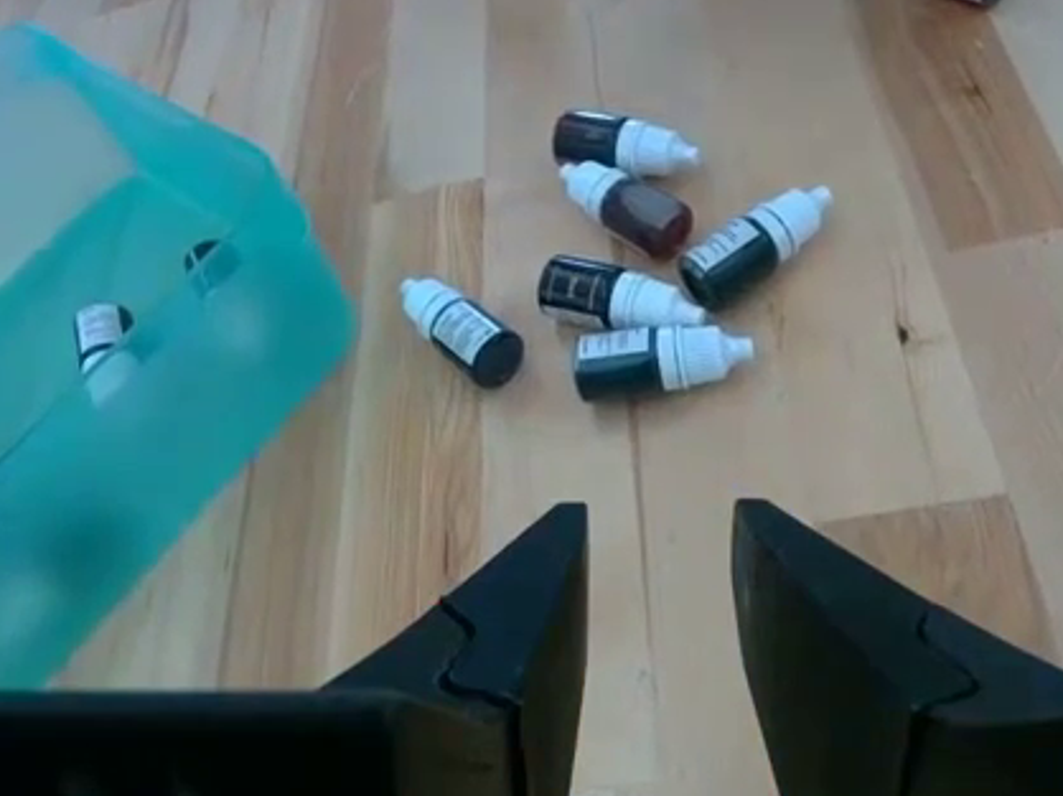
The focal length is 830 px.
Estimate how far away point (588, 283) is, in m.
0.24
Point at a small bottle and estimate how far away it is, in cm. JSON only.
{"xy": [733, 260], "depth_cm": 22.9}
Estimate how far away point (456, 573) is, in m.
0.22
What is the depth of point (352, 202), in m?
0.31
